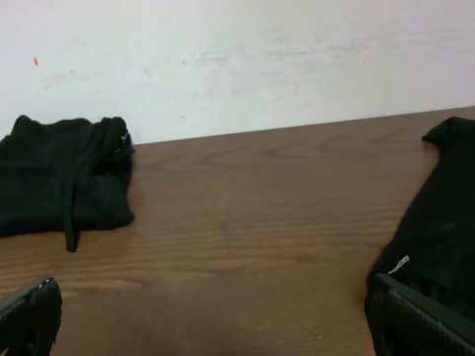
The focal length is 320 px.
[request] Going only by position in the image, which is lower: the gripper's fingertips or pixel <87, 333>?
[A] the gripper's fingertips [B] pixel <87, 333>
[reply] B
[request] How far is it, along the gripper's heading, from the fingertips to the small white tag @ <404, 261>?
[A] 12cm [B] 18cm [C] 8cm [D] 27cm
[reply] B
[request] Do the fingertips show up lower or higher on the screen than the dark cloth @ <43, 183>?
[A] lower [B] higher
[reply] A
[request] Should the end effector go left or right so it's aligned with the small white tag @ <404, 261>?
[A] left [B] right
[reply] B
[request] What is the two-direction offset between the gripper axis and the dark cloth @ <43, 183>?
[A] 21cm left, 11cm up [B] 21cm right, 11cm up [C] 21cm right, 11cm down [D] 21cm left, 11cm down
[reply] D
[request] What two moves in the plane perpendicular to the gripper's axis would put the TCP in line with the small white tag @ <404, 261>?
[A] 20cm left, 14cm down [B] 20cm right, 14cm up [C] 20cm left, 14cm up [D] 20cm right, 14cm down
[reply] D
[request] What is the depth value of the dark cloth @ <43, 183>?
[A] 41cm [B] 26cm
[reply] A
